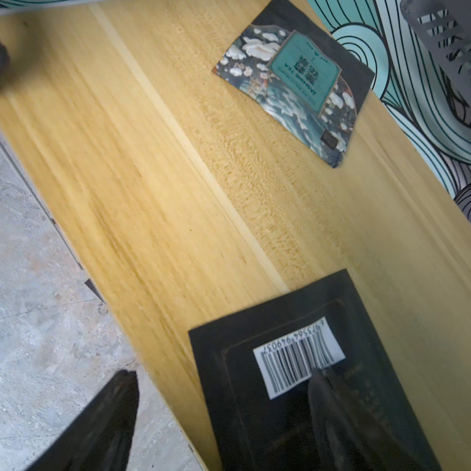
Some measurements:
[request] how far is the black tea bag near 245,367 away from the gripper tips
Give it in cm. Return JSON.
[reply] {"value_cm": 1.1}
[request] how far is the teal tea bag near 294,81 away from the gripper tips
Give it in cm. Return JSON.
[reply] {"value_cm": 14.5}
